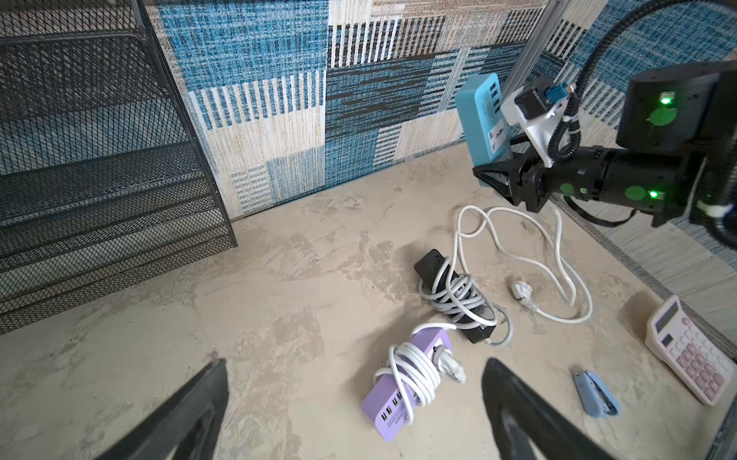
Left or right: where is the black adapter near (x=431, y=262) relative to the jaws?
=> Right.
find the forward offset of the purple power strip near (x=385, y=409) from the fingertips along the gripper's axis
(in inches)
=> Roughly 5.2 inches.
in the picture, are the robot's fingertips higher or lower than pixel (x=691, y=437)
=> Higher.
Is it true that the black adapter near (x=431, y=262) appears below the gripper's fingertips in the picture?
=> No.
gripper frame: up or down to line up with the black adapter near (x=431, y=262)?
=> Down.
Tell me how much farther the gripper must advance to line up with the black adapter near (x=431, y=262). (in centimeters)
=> Roughly 31.9 centimeters.
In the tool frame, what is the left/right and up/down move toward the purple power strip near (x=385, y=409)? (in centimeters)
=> Right: 3.7 centimeters, down: 26.1 centimeters.
